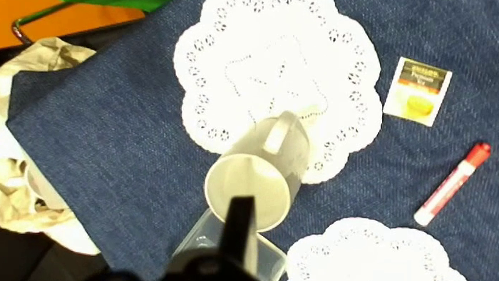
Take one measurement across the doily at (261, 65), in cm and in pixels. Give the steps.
Physical size ≈ 24.0 cm
Opposite edges: (180, 38), (380, 105)
Apparent size = √((380 − 180)² + (105 − 38)²) = 211 px
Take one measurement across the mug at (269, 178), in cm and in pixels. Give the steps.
Physical size ≈ 8.5 cm
Opposite edges: (234, 144), (292, 201)
Apparent size = √((292 − 234)² + (201 − 144)²) = 81 px
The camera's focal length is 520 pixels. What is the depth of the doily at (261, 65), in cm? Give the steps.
Distance = focal length × physical size ÷ apparent size = 520 × 24.0 ÷ 211 = 59.1 cm
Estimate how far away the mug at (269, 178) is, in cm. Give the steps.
Distance = focal length × physical size ÷ apparent size = 520 × 8.5 ÷ 81 = 54.6 cm
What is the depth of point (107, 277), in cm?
10.6
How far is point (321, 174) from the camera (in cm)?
62.9
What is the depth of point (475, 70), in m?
0.550
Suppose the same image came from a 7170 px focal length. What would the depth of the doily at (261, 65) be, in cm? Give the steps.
Distance = focal length × physical size ÷ apparent size = 7170 × 24.0 ÷ 211 = 815.5 cm
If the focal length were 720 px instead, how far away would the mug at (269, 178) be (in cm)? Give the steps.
Distance = focal length × physical size ÷ apparent size = 720 × 8.5 ÷ 81 = 75.6 cm
